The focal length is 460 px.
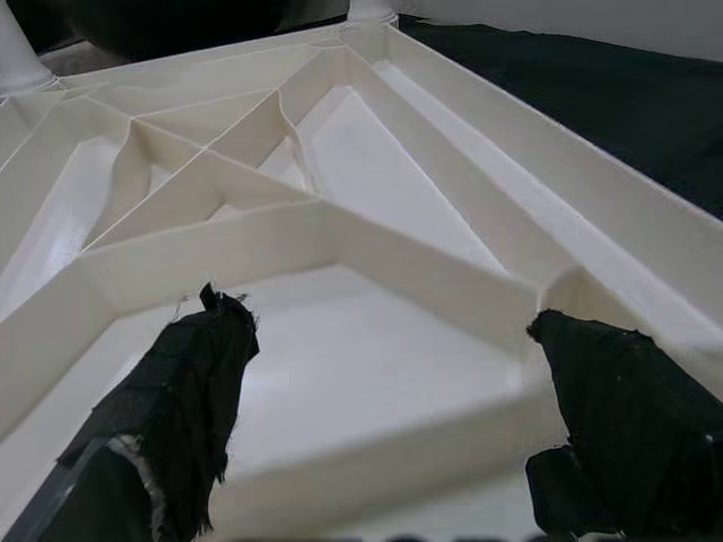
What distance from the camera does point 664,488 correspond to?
6.3cm

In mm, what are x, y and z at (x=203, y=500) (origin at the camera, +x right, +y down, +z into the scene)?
(-26, 37, 72)

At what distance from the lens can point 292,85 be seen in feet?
1.09

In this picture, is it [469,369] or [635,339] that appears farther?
[469,369]

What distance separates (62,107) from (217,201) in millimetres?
185

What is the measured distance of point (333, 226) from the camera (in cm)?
20.2

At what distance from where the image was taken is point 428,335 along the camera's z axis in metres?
0.17

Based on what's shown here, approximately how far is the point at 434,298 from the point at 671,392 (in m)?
0.12

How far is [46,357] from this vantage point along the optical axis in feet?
0.56

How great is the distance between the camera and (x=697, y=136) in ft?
0.87

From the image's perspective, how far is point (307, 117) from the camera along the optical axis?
0.35m

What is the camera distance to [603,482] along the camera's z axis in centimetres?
7.6

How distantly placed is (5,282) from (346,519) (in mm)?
209

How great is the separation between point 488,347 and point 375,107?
0.774 feet

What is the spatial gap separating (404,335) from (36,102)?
336 mm

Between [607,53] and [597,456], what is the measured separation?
402mm

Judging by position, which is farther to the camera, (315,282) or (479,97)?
(479,97)

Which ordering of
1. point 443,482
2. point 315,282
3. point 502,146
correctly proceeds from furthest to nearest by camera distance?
point 502,146
point 315,282
point 443,482

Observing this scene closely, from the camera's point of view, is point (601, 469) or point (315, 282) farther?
point (315, 282)

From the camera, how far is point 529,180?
0.24 m

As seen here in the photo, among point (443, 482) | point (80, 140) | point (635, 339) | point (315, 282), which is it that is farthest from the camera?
point (80, 140)

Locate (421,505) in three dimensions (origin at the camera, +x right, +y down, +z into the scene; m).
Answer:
(0.015, 0.063, 0.123)

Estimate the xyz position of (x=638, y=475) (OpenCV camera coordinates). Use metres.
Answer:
(0.040, 0.031, 0.068)
